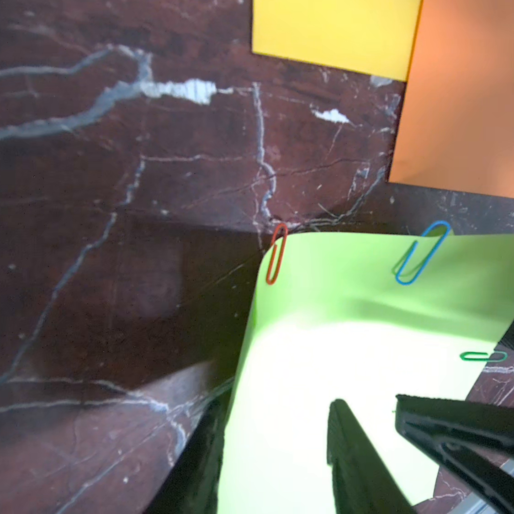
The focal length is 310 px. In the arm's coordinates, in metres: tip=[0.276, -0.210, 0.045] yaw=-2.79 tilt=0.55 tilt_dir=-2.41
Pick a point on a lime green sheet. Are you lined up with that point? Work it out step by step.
Lime green sheet: at (349, 336)
Spot straight below the gripper: (241, 359)
Offset right in the image ≈ 0.051 m
Offset up in the image ≈ -0.005 m (measured parallel to the ground, though from here the point appears above the landing spot)
Image right, in the arm's axes = (cos(yaw), sin(yaw)) = (cos(-2.79), sin(-2.79)) = (-0.939, -0.344)
Image up, in the arm's axes = (-sin(yaw), cos(yaw)) = (0.344, -0.939)
Move = offset right × image right + offset up × image up = 0.051 × (-0.939, -0.344) + (-0.005) × (0.344, -0.939) = (-0.050, -0.013) m
New position = tip + move = (0.276, -0.210) + (-0.050, -0.013) = (0.226, -0.223) m
Length of the move = √((-0.050)² + (-0.013)²) = 0.052 m
Lined up (within 0.02 m)? 0.052 ≥ 0.02, so no
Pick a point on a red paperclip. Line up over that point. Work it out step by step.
Red paperclip: at (283, 225)
Spot straight below the gripper: (241, 359)
Offset right in the image ≈ 0.019 m
Offset up in the image ≈ 0.048 m
Image right, in the arm's axes = (cos(yaw), sin(yaw)) = (cos(-2.79), sin(-2.79)) = (-0.939, -0.344)
Image up, in the arm's axes = (-sin(yaw), cos(yaw)) = (0.344, -0.939)
Move = offset right × image right + offset up × image up = 0.019 × (-0.939, -0.344) + 0.048 × (0.344, -0.939) = (-0.001, -0.052) m
New position = tip + move = (0.276, -0.210) + (-0.001, -0.052) = (0.275, -0.262) m
Length of the move = √((-0.001)² + (-0.052)²) = 0.052 m
Lined up to begin with (within 0.02 m)? 0.052 ≥ 0.02, so no
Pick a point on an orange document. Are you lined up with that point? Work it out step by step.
Orange document: at (508, 21)
Spot straight below the gripper: (241, 359)
Offset right in the image ≈ 0.137 m
Offset up in the image ≈ 0.127 m
Image right, in the arm's axes = (cos(yaw), sin(yaw)) = (cos(-2.79), sin(-2.79)) = (-0.939, -0.344)
Image up, in the arm's axes = (-sin(yaw), cos(yaw)) = (0.344, -0.939)
Move = offset right × image right + offset up × image up = 0.137 × (-0.939, -0.344) + 0.127 × (0.344, -0.939) = (-0.085, -0.166) m
New position = tip + move = (0.276, -0.210) + (-0.085, -0.166) = (0.191, -0.376) m
Length of the move = √((-0.085)² + (-0.166)²) = 0.186 m
Lined up (within 0.02 m)? 0.186 ≥ 0.02, so no
